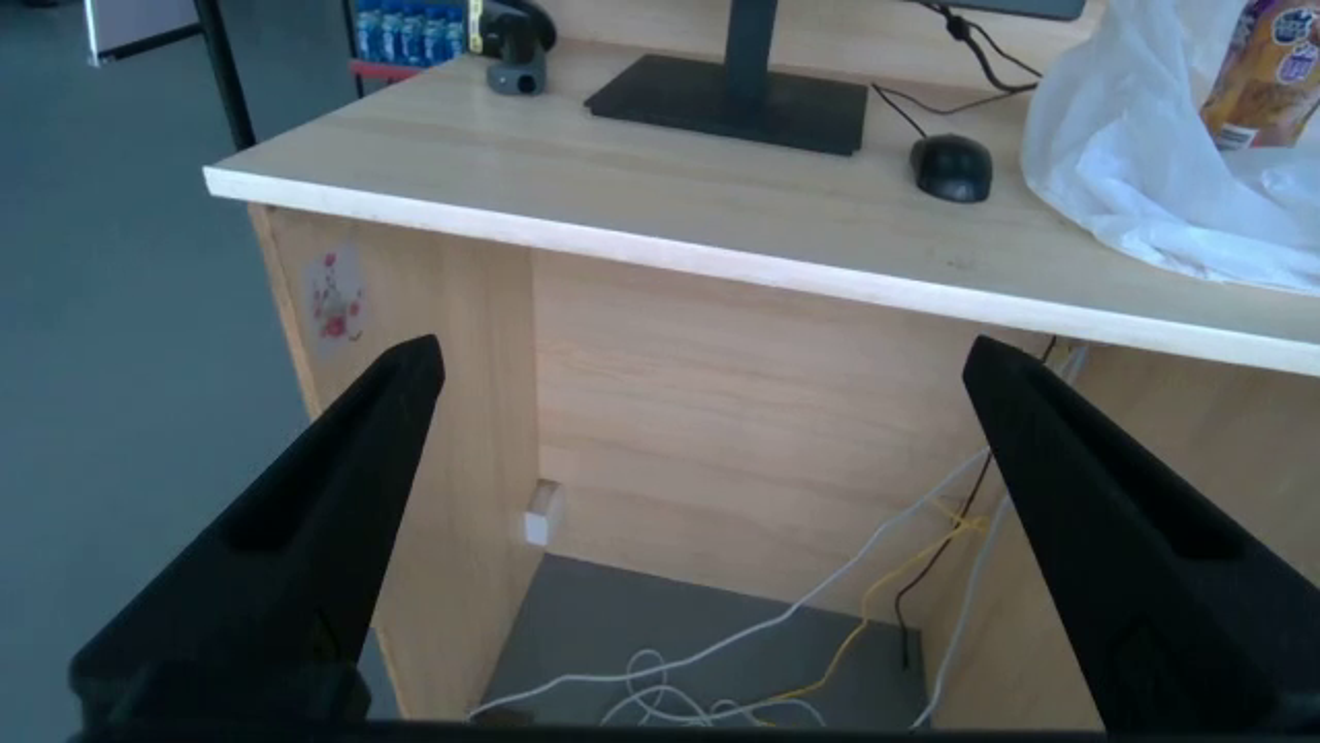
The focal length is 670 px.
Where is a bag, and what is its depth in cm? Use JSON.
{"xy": [1203, 209], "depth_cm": 37.0}
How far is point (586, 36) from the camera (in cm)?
68.4
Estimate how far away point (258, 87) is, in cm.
268.6
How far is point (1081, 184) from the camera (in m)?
0.42
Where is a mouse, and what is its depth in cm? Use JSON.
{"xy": [951, 157], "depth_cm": 44.7}
